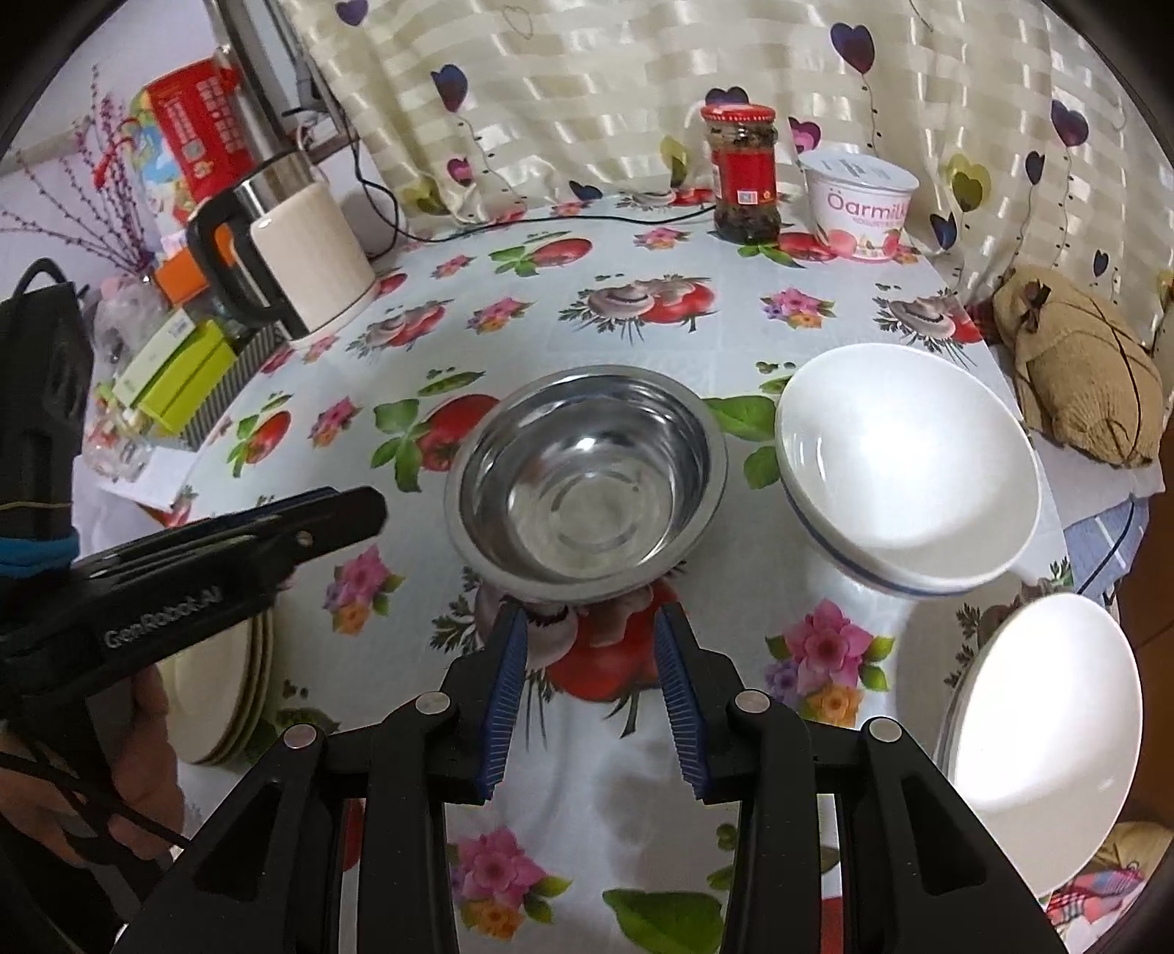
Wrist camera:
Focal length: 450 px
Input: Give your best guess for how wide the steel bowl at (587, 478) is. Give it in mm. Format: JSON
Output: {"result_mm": 125}
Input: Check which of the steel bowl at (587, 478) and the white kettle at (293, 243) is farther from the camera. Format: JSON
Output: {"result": "white kettle"}
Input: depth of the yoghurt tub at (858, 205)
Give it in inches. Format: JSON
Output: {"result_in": 10.4}
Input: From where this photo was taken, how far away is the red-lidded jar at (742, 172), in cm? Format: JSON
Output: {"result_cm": 29.1}
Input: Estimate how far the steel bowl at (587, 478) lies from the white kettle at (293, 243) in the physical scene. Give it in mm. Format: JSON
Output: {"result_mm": 433}
